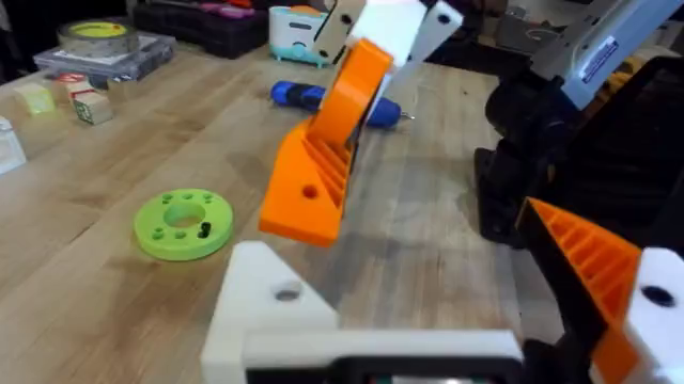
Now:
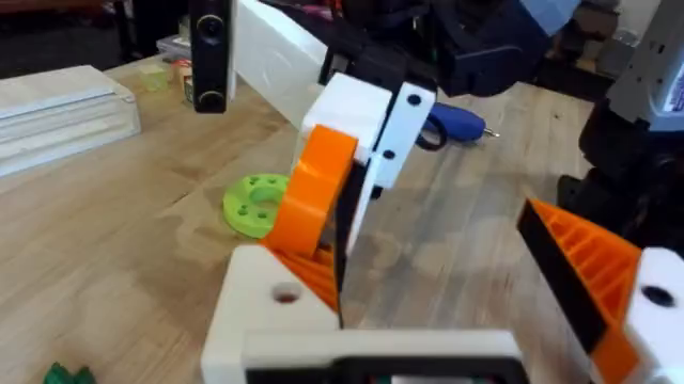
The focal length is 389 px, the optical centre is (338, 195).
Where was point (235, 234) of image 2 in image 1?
[153, 261]
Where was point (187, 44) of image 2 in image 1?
[70, 55]
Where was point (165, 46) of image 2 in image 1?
[45, 61]
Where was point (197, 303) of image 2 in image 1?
[116, 346]
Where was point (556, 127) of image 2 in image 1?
[466, 103]
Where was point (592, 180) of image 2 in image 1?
[501, 149]
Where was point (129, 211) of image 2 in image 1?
[22, 256]
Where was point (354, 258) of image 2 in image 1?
hidden
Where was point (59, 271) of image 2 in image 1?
out of view
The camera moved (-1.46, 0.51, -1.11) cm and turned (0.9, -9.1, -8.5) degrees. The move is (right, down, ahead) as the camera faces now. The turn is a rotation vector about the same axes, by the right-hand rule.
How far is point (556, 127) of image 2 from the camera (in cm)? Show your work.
In image 1: (466, 103)
Lens distortion: small
Without the rotation = (466, 103) rotated by (-0.9, 9.1, 8.5) degrees = (551, 129)
Parallax in x = 551 - 556 = -5 px, too small to triangulate
Estimated depth: about 70.2 cm
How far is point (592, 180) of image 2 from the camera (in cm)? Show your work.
In image 1: (501, 149)
Lens distortion: small
Without the rotation = (501, 149) rotated by (-0.9, 9.1, 8.5) degrees = (584, 183)
Parallax in x = 584 - 592 = -8 px, too small to triangulate
Estimated depth: about 43.2 cm
